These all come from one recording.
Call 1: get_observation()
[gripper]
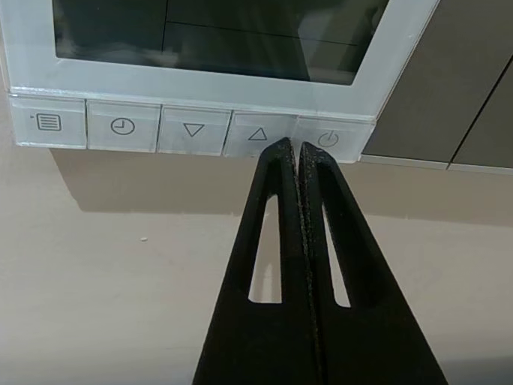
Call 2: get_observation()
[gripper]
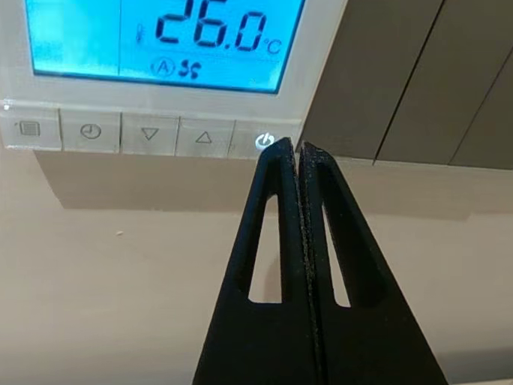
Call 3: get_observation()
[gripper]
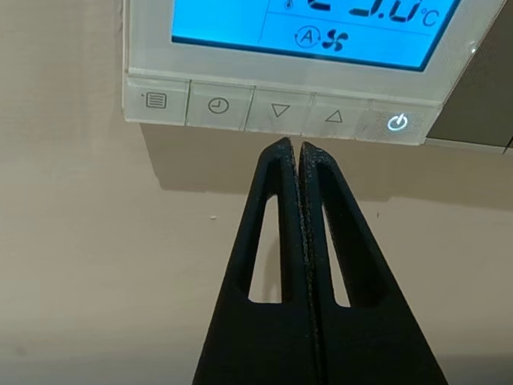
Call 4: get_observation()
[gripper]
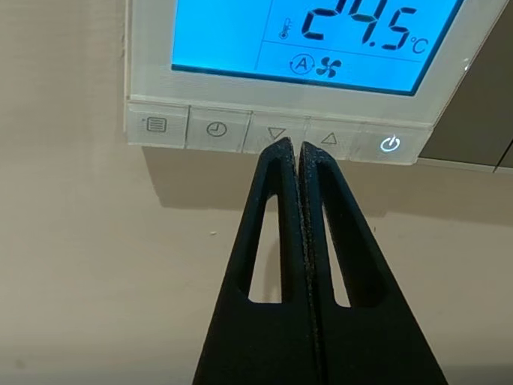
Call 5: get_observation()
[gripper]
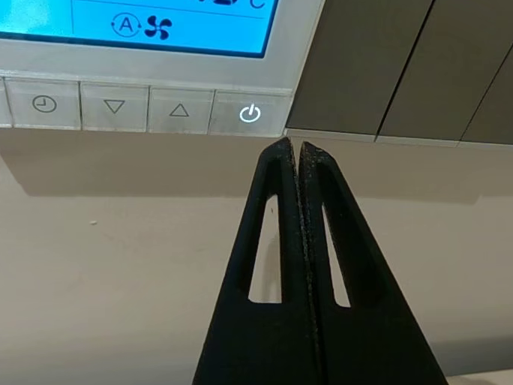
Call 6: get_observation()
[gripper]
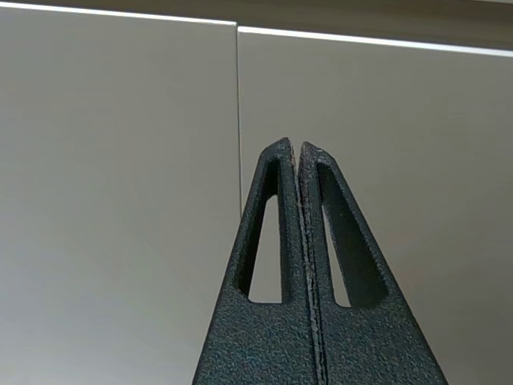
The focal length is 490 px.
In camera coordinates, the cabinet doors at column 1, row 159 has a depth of 37.4 centimetres.
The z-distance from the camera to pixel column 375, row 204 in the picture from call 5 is 19.8 centimetres.
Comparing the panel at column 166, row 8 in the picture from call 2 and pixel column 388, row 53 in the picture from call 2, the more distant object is pixel column 388, row 53 in the picture from call 2.
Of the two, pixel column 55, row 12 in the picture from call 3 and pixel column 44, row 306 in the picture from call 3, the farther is pixel column 44, row 306 in the picture from call 3.
